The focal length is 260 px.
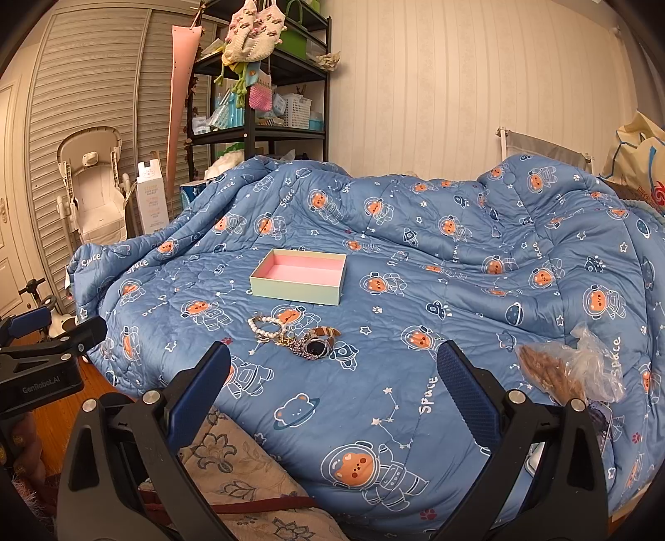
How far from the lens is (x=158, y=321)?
17.03 inches

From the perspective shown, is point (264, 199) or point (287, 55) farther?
point (287, 55)

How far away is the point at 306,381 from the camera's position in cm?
34.9

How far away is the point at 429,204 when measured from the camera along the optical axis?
0.80 m

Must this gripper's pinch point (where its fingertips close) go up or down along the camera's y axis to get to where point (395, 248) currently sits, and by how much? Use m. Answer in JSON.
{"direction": "up", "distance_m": 0.100}

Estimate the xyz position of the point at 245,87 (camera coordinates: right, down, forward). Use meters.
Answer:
(-0.352, -0.737, 0.808)

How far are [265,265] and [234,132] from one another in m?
0.77

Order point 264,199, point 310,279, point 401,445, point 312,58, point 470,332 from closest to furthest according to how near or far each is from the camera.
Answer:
point 401,445 → point 470,332 → point 310,279 → point 264,199 → point 312,58

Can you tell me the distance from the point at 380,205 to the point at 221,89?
2108 mm

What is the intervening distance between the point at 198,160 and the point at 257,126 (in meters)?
1.29

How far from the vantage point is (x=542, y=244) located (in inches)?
20.33

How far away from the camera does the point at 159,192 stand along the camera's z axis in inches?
31.81

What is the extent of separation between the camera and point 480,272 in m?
0.65

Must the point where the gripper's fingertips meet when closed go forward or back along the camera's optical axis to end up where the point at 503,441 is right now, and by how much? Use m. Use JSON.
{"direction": "back", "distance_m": 0.083}

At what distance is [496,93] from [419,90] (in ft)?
1.63

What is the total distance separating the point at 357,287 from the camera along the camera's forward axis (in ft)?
1.96

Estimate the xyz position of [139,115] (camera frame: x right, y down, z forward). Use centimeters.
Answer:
(-138.8, -110.3, 119.5)

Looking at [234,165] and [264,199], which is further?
[234,165]

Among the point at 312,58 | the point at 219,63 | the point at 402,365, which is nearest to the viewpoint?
the point at 402,365

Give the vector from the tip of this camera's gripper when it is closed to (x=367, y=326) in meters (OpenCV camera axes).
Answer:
(0.066, 0.074, 0.346)

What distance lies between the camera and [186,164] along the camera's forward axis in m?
1.32

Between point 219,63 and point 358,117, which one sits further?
point 358,117

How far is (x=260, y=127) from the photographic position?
1016mm

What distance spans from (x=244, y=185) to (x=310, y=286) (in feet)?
1.78

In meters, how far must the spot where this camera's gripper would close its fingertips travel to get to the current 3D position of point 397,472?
0.23

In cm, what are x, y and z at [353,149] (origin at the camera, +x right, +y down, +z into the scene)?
(14.9, -80.0, 158.9)

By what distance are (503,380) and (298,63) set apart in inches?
63.78
